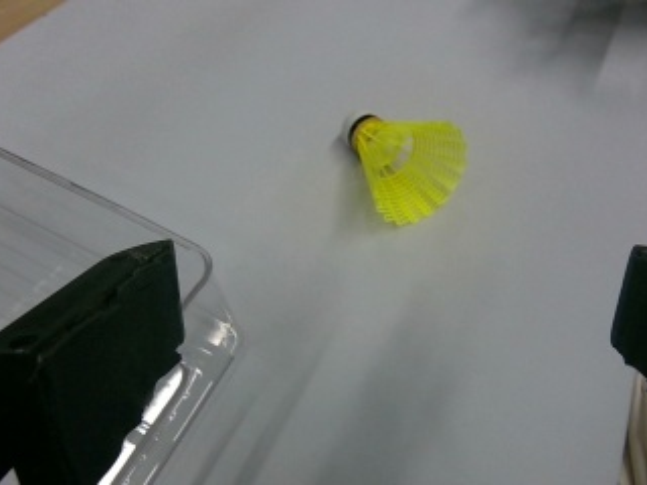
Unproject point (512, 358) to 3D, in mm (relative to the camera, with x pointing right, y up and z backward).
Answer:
(98, -60, -221)

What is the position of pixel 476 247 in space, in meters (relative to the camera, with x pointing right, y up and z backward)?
(0.092, -0.003, -0.257)

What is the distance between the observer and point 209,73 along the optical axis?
345 mm

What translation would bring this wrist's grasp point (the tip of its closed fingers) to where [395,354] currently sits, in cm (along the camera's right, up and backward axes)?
(1.9, -5.6, -11.4)

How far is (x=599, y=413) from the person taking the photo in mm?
205

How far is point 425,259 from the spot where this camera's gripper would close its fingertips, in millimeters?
149

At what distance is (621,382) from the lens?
0.694ft

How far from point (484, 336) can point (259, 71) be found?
0.840 ft

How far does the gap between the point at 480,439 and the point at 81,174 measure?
0.282 meters

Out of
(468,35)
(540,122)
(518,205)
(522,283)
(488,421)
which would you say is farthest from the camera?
(468,35)

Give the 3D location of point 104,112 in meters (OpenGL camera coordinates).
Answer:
(-0.156, 0.093, -0.324)

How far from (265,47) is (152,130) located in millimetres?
119

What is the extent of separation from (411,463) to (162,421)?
11.8cm

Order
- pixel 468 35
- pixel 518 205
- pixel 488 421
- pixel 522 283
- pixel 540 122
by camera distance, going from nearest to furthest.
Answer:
pixel 488 421
pixel 522 283
pixel 518 205
pixel 540 122
pixel 468 35

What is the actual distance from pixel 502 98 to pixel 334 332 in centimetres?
22.6

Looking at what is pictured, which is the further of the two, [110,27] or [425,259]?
[110,27]

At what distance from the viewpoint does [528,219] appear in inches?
10.47

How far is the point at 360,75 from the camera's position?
13.45 inches

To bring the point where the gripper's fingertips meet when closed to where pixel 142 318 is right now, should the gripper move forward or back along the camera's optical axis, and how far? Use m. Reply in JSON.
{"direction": "back", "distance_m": 0.033}

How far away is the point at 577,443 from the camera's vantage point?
0.198 metres

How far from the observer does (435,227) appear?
265 mm

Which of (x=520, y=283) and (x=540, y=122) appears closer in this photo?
(x=520, y=283)

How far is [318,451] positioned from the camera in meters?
0.202

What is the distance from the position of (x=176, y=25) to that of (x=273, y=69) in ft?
0.336

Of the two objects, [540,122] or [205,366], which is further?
[540,122]

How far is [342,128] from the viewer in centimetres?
29.6

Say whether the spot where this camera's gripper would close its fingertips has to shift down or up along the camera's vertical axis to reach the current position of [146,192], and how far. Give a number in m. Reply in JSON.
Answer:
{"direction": "up", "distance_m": 0.033}
